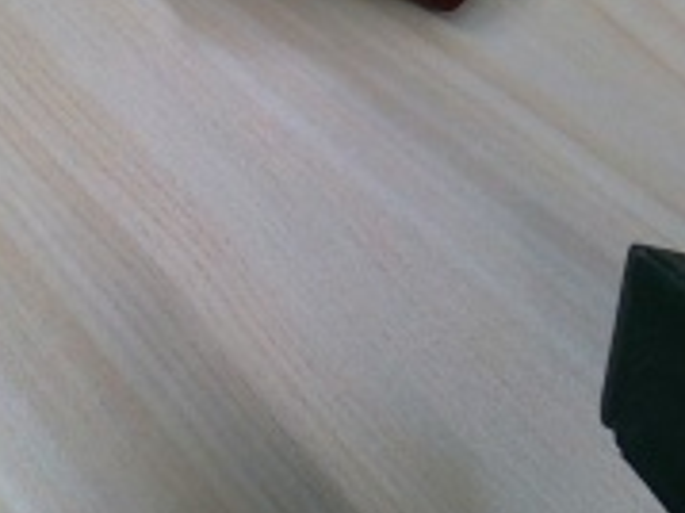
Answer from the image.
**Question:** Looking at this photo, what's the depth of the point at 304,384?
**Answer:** 14.4 cm

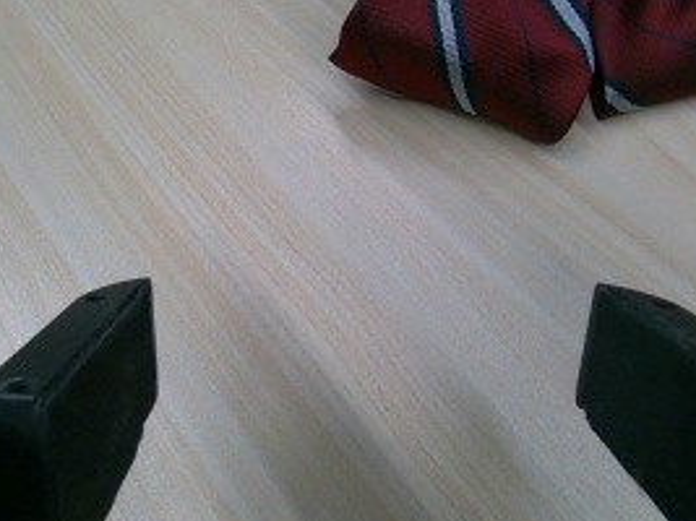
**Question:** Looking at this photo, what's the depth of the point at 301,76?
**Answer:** 17.3 cm

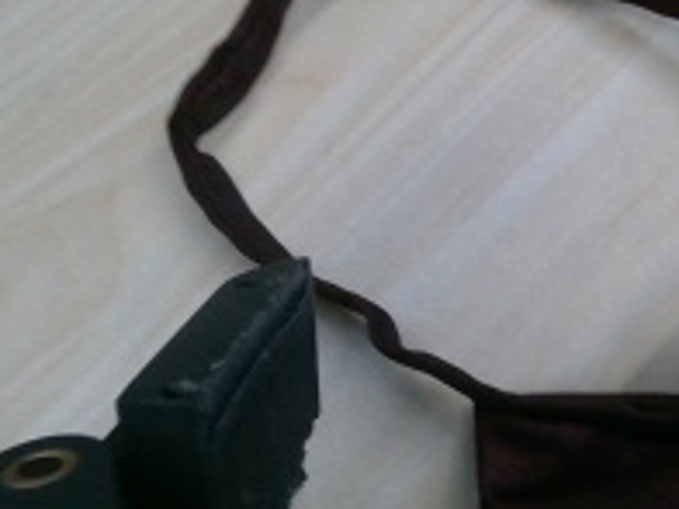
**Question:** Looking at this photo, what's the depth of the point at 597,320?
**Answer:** 14.5 cm

